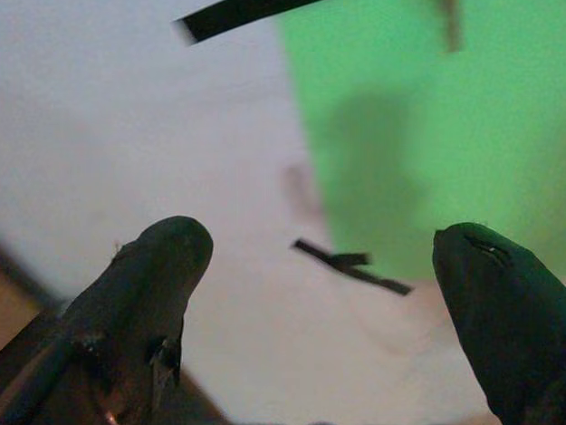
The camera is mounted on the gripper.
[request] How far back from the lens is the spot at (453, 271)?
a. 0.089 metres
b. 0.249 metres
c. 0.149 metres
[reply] a. 0.089 metres
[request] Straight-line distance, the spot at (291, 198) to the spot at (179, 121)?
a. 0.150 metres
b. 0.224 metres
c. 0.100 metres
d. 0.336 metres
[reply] c. 0.100 metres
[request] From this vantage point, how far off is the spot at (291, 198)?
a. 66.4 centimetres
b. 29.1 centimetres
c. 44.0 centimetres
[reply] b. 29.1 centimetres
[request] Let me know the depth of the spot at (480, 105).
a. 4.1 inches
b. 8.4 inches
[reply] b. 8.4 inches
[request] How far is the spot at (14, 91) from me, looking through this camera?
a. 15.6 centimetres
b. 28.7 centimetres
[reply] b. 28.7 centimetres
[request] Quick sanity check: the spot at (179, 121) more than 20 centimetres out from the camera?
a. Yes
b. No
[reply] a. Yes
